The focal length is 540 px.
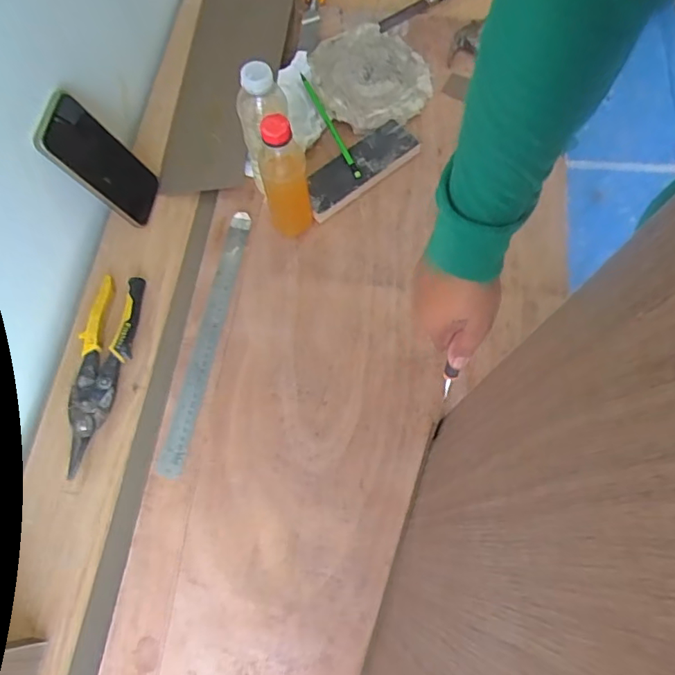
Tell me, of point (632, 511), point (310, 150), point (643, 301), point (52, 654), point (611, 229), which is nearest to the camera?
point (632, 511)

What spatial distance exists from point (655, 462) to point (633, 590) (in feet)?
0.115

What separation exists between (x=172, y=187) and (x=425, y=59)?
1.386 ft

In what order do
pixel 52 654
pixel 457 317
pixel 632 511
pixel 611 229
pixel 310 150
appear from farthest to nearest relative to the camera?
pixel 611 229 → pixel 310 150 → pixel 52 654 → pixel 457 317 → pixel 632 511

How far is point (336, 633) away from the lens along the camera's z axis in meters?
0.540

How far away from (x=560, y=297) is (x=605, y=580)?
0.572 meters

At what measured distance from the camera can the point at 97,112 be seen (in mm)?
713

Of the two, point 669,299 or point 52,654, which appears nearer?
point 669,299

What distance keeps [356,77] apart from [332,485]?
1.861 feet

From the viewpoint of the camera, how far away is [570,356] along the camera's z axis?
0.244m

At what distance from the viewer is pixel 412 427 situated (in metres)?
0.610

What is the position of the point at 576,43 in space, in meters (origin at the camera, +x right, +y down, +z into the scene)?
(0.146, -0.179, 0.327)

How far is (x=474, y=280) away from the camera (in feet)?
1.516

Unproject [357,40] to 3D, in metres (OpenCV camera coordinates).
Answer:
(0.031, -0.448, 0.811)

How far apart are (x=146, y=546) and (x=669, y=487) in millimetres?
549

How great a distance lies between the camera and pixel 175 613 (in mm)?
548

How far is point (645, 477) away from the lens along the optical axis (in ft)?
0.510

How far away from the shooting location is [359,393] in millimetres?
629

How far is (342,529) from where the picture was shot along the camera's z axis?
1.882 feet

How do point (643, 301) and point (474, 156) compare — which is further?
point (474, 156)

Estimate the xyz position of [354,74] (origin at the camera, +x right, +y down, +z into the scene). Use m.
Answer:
(0.024, -0.378, 0.772)

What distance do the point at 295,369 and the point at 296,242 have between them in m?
0.174

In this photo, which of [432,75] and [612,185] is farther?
[612,185]
